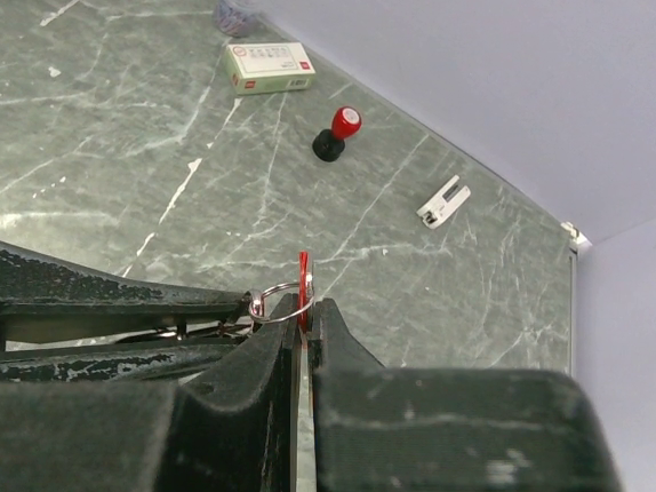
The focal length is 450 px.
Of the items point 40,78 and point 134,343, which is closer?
point 134,343

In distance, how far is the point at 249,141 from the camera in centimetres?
57.1

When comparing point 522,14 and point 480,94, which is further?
point 480,94

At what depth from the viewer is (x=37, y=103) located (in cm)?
46.9

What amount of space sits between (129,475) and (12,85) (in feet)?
1.861

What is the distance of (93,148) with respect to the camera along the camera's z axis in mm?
477

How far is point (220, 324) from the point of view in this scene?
0.134 m

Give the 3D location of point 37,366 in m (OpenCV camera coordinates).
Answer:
(-0.062, 0.026, 0.095)

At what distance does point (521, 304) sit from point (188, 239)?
49.3 cm

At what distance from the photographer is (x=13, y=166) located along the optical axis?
0.433m

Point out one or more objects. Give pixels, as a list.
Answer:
- red key (304,268)

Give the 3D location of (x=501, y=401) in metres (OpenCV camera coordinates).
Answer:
(0.013, 0.011, 0.033)

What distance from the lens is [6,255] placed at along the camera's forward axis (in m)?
0.097

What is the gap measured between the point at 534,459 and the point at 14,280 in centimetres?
10.5

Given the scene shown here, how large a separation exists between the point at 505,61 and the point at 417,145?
17.0 centimetres

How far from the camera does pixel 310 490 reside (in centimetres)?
6.7

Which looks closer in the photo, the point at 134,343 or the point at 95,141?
the point at 134,343

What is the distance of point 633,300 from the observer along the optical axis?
0.694 m
